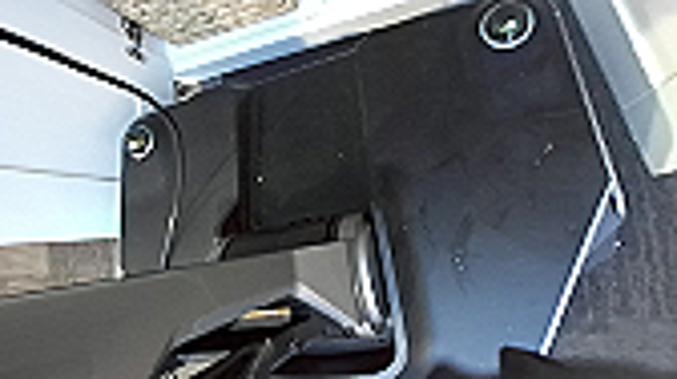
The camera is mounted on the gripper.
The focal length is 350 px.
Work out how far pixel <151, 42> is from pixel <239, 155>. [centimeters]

Approximately 44.6 centimeters.

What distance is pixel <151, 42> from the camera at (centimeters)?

Approximately 75.4 centimeters.

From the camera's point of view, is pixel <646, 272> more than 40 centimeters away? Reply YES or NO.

YES.

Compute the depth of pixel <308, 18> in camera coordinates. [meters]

Approximately 0.759 meters.

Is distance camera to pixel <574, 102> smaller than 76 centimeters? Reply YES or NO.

YES.

